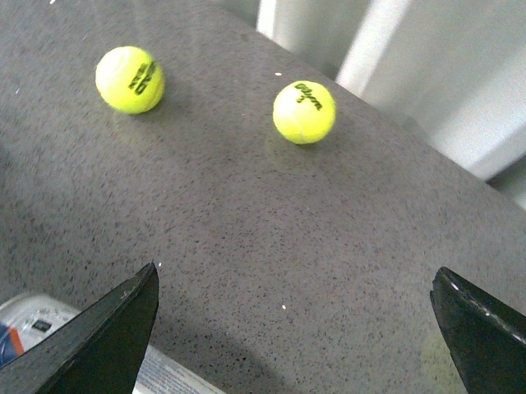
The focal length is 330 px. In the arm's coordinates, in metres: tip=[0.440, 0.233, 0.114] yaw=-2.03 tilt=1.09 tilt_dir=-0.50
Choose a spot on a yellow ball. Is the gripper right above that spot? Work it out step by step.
Yellow ball: at (128, 75)
Going straight down, the gripper lands at: (248, 356)
Offset right in the picture ≈ -0.135 m
Offset up in the picture ≈ 0.244 m
Picture right, in the arm's axes = (cos(yaw), sin(yaw)) = (cos(-2.03), sin(-2.03)) = (-0.443, -0.896)
Picture up, in the arm's axes = (-sin(yaw), cos(yaw)) = (0.896, -0.443)
Move = offset right × picture right + offset up × picture up = -0.135 × (-0.443, -0.896) + 0.244 × (0.896, -0.443) = (0.278, 0.013) m
New position = tip + move = (0.440, 0.233) + (0.278, 0.013) = (0.718, 0.246) m
Distance to move = √(0.278² + 0.013²) = 0.278 m
Lined up (within 0.02 m)? 0.278 ≥ 0.02, so no
